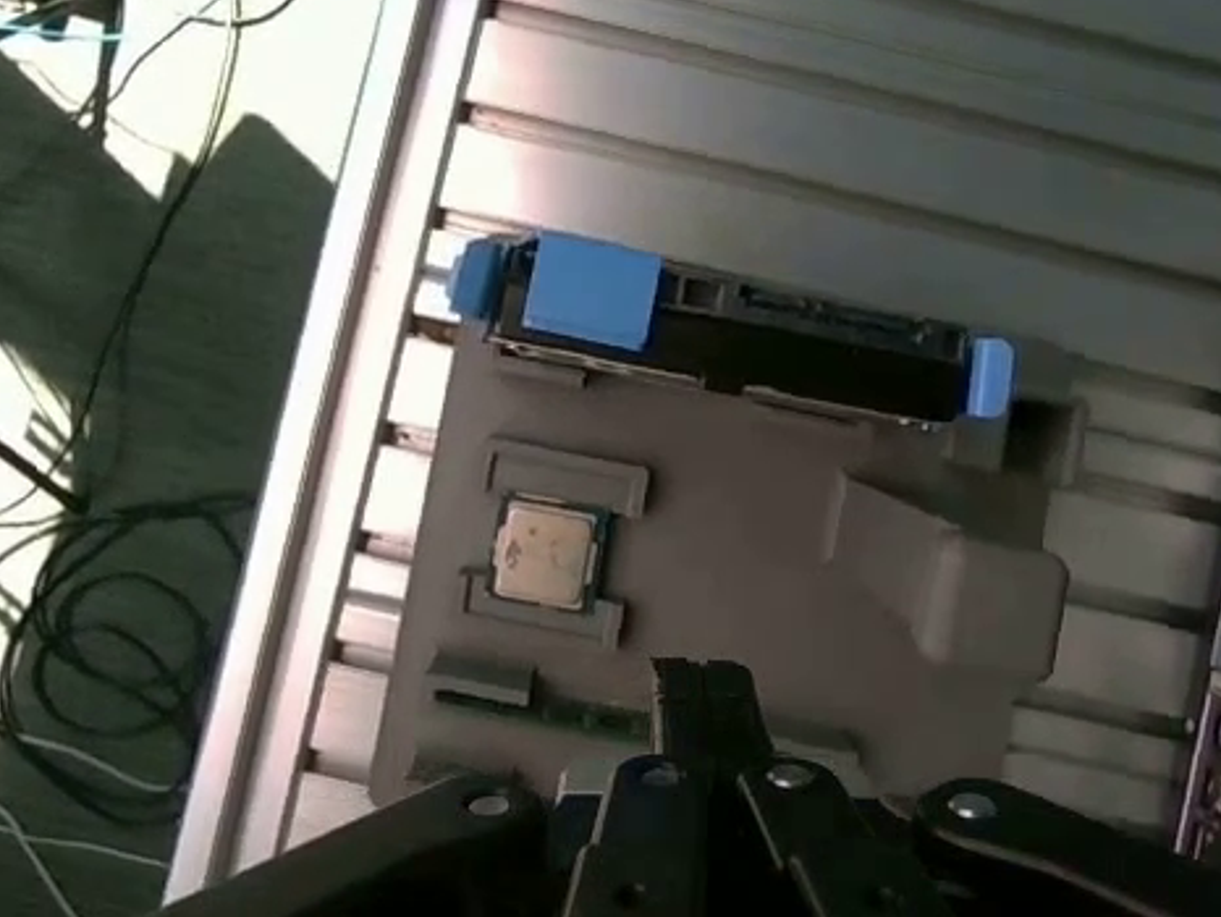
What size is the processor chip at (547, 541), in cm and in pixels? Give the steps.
Physical size ≈ 3.4 cm
Edges: (537, 603), (553, 505)
Apparent size = √((553 − 537)² + (603 − 505)²) = 99 px
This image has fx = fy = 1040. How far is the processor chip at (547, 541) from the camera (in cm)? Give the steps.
Depth = focal length × physical size ÷ apparent size = 1040 × 3.4 ÷ 99 = 35.7 cm
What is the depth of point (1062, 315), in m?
0.378
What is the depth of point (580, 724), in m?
0.354
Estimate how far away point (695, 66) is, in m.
0.381
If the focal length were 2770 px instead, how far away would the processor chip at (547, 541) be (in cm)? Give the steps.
Depth = focal length × physical size ÷ apparent size = 2770 × 3.4 ÷ 99 = 95.1 cm
